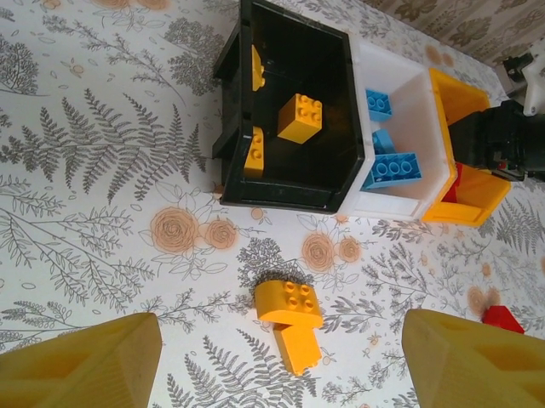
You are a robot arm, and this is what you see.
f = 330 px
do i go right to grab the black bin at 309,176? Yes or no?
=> yes
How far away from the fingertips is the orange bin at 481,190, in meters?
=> about 0.439 meters
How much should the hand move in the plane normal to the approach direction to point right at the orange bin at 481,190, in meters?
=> right: 0.270 meters; down: 0.102 meters
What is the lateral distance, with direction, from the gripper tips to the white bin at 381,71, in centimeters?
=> right: 11.9 centimeters
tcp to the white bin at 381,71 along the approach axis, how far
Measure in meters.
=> about 0.342 meters
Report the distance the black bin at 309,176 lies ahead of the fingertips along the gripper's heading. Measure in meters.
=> about 0.269 meters
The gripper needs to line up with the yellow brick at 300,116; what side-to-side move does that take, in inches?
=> right: 0.9 inches
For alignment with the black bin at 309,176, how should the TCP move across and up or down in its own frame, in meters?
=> right: 0.034 meters; down: 0.058 meters
